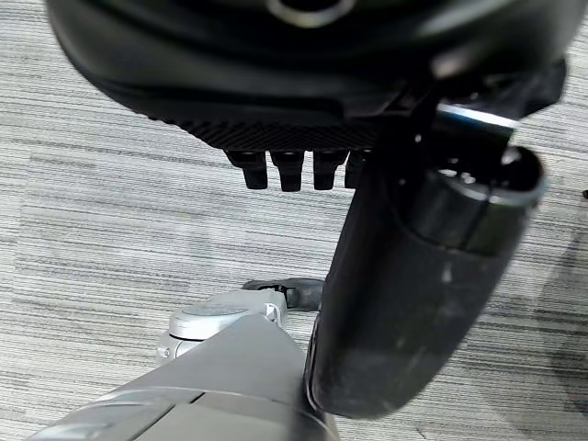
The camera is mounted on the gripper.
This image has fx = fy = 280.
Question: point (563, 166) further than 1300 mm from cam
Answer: no

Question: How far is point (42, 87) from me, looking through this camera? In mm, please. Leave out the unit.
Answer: 568

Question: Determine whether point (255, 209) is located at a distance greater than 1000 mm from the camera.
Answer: no

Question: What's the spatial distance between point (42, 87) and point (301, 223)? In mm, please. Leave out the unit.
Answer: 602

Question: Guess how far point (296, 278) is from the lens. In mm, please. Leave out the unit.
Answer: 576

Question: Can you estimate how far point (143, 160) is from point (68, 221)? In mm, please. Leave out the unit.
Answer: 194

